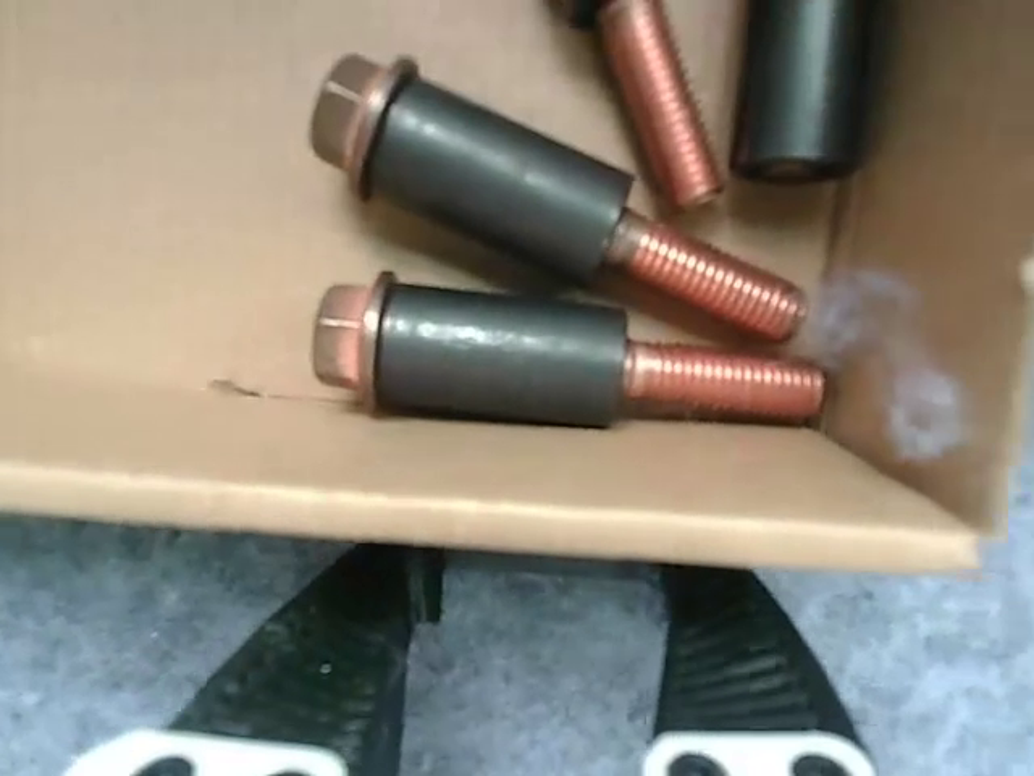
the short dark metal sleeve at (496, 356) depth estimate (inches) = 4.0
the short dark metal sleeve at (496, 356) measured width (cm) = 1.7
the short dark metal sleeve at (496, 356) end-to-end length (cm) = 3.3
